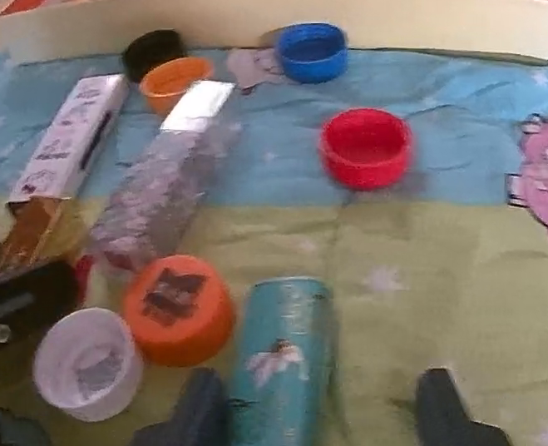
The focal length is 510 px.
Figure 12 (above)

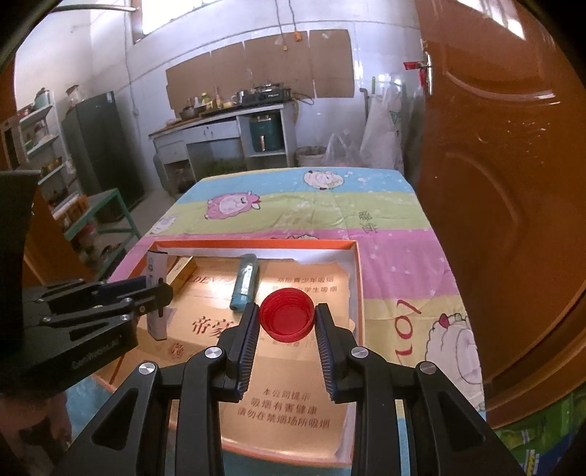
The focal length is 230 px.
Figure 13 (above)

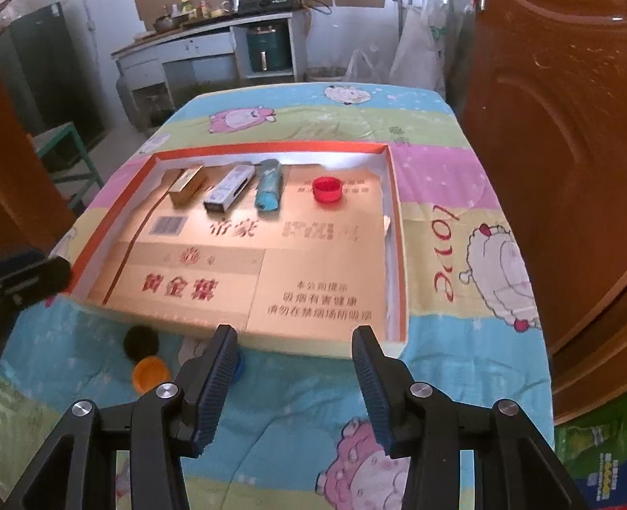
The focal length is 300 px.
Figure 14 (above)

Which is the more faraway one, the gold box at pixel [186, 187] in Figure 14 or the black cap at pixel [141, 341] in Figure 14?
the gold box
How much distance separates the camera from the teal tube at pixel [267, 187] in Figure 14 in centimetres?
roughly 29.7 centimetres
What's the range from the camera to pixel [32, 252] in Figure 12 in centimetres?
roughly 15.0 centimetres
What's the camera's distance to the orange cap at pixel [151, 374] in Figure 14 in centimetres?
roughly 18.7 centimetres
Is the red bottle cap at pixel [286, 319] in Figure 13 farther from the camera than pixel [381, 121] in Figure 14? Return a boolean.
false
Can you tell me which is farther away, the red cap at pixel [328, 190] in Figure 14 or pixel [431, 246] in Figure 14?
the red cap at pixel [328, 190] in Figure 14
